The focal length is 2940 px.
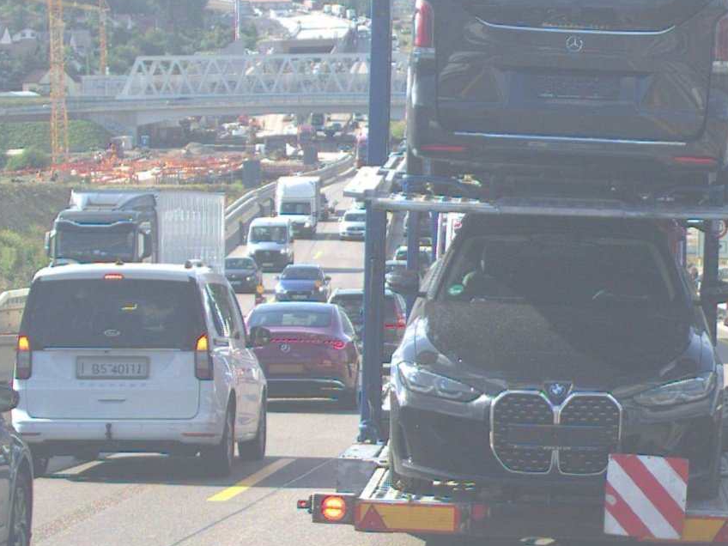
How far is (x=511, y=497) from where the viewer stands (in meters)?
17.0

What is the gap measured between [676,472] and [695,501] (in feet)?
0.59

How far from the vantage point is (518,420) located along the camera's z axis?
15261 mm

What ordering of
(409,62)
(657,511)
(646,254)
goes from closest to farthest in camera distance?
(657,511) < (646,254) < (409,62)

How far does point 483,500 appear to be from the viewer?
16.0 metres

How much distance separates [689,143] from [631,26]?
705 millimetres

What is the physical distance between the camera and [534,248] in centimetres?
1721

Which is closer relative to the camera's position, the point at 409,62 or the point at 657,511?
the point at 657,511

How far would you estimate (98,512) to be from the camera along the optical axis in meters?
21.3

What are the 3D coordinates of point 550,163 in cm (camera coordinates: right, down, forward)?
(101, -59, 1596)

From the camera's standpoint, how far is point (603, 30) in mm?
15872

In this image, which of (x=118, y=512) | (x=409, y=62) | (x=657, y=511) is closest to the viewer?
(x=657, y=511)

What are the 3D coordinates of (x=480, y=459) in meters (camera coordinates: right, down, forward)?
(0.62, 0.98, 15.51)

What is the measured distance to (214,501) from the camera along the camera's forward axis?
22.4 meters

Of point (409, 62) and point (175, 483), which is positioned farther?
point (175, 483)

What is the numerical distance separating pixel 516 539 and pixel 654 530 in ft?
2.38

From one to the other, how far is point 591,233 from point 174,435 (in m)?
8.48

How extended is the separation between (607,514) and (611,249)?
61.1 inches

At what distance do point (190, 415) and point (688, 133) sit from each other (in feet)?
30.2

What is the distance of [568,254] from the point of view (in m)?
17.3

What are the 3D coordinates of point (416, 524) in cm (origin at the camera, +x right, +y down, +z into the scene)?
(28, 132, 1548)

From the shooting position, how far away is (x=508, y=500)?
1697cm

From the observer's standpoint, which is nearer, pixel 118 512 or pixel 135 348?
pixel 118 512
